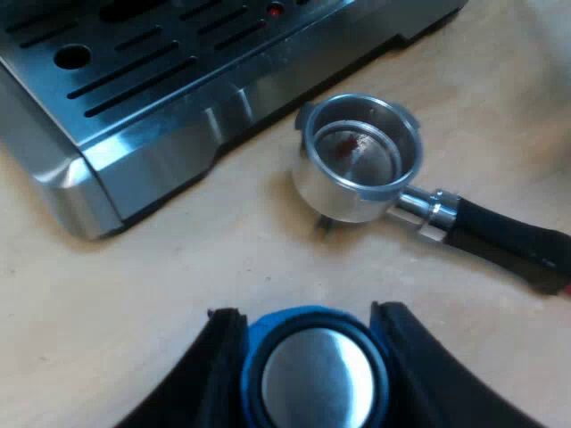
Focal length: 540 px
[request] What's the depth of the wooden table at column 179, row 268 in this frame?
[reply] roughly 28.8 centimeters
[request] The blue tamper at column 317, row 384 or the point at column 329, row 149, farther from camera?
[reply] the point at column 329, row 149
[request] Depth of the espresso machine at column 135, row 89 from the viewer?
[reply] roughly 27.7 centimeters
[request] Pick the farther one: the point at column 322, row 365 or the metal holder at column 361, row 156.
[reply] the metal holder at column 361, row 156
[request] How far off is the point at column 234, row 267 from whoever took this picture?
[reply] roughly 29.0 centimeters
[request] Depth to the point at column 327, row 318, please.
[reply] roughly 9.0 centimeters
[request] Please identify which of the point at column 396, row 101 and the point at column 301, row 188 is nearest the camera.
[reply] the point at column 301, row 188
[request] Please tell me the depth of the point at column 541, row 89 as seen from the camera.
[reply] roughly 38.0 centimeters
